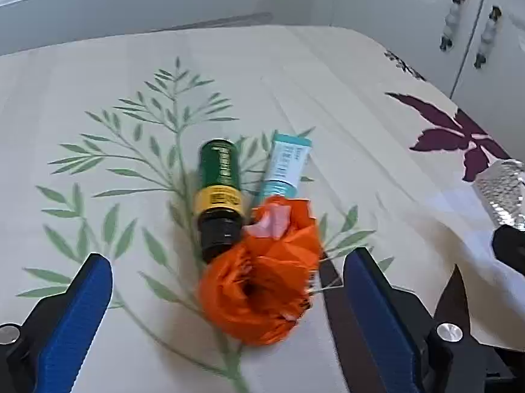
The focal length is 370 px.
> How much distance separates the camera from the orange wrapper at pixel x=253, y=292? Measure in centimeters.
approx. 13.0 cm
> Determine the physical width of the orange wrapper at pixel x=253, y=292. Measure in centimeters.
approx. 3.7 cm
